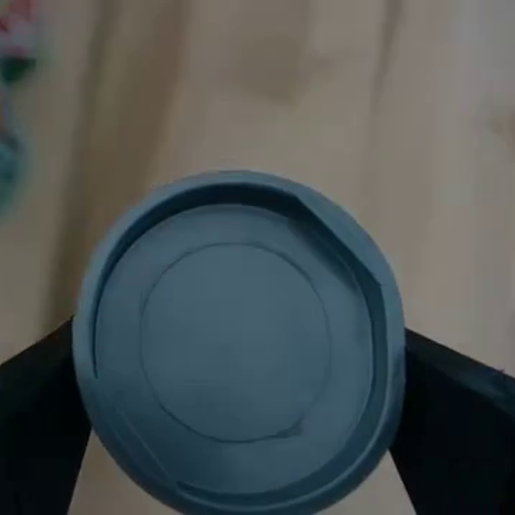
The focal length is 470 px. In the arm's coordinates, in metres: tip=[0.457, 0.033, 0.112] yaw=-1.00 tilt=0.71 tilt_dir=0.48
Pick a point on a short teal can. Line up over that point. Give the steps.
Short teal can: pixel (239, 341)
Going straight down, the gripper lands at: (241, 342)
Gap right in the image ≈ -0.004 m
Gap up in the image ≈ -0.003 m
Image right, in the arm's axes = (cos(yaw), sin(yaw)) = (cos(-1.00), sin(-1.00)) = (0.540, -0.841)
Image up, in the arm's axes = (-sin(yaw), cos(yaw)) = (0.841, 0.540)
Move = gap right × image right + gap up × image up = -0.004 × (0.540, -0.841) + (-0.003) × (0.841, 0.540) = (-0.005, 0.002) m
Goal = tip + move = (0.457, 0.033) + (-0.005, 0.002) = (0.452, 0.035) m
Distance to move = √((-0.005)² + 0.002²) = 0.005 m
Lined up already (within 0.02 m)? 0.005 < 0.02, so yes
